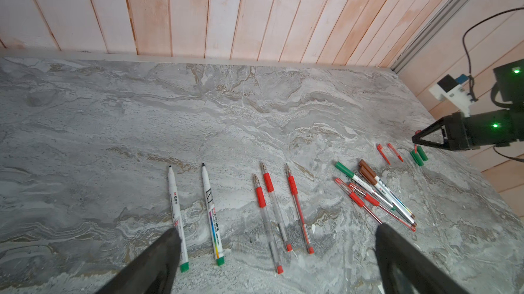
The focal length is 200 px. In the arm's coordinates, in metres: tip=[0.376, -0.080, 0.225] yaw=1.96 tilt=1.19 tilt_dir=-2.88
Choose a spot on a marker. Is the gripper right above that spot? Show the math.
Marker: pixel (217, 244)
Where the gripper would land: (222, 280)
Error right in the image ≈ -0.014 m
Error up in the image ≈ 0.035 m
Image right, in the arm's axes = (cos(yaw), sin(yaw)) = (cos(1.96), sin(1.96)) = (-0.379, 0.925)
Image up, in the arm's axes = (-sin(yaw), cos(yaw)) = (-0.925, -0.379)
Move = error right × image right + error up × image up = -0.014 × (-0.379, 0.925) + 0.035 × (-0.925, -0.379) = (-0.027, -0.026) m
Goal = tip + move = (0.376, -0.080) + (-0.027, -0.026) = (0.349, -0.106) m
Distance to move = √((-0.027)² + (-0.026)²) = 0.037 m
Lined up (within 0.02 m)? 0.037 ≥ 0.02, so no
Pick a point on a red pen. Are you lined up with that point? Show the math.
Red pen: pixel (290, 177)
Where the gripper would land: (222, 280)
Error right in the image ≈ 0.093 m
Error up in the image ≈ 0.140 m
Image right, in the arm's axes = (cos(yaw), sin(yaw)) = (cos(1.96), sin(1.96)) = (-0.379, 0.925)
Image up, in the arm's axes = (-sin(yaw), cos(yaw)) = (-0.925, -0.379)
Move = error right × image right + error up × image up = 0.093 × (-0.379, 0.925) + 0.140 × (-0.925, -0.379) = (-0.165, 0.033) m
Goal = tip + move = (0.376, -0.080) + (-0.165, 0.033) = (0.211, -0.047) m
Distance to move = √((-0.165)² + 0.033²) = 0.168 m
Lined up (within 0.02 m)? 0.168 ≥ 0.02, so no
